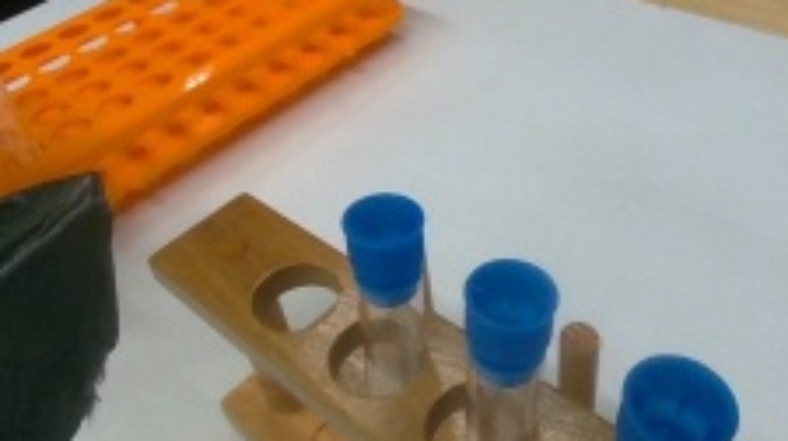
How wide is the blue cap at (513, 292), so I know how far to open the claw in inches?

0.5 inches.

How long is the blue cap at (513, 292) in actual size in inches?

0.8 inches.

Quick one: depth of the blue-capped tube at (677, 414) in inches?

4.5 inches.

